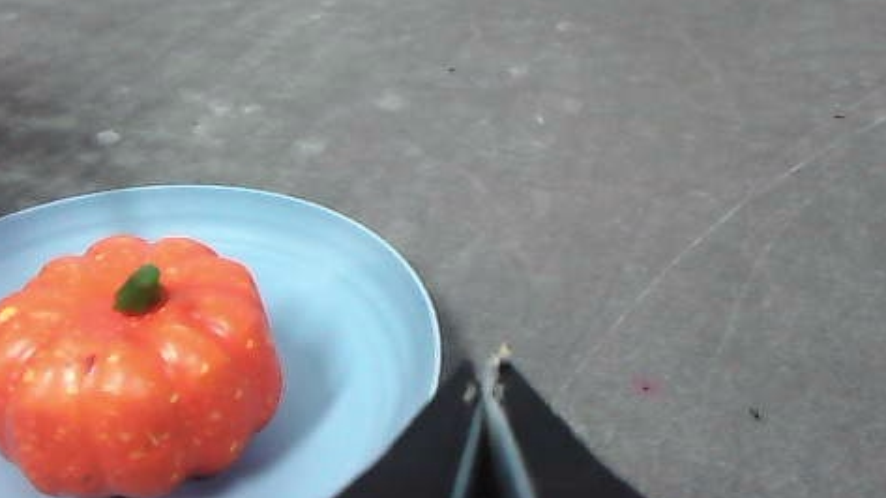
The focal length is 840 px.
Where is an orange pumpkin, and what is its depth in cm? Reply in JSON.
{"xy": [135, 373], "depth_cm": 21.8}
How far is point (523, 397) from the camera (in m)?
0.113
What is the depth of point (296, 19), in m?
0.561
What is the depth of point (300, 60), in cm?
51.0
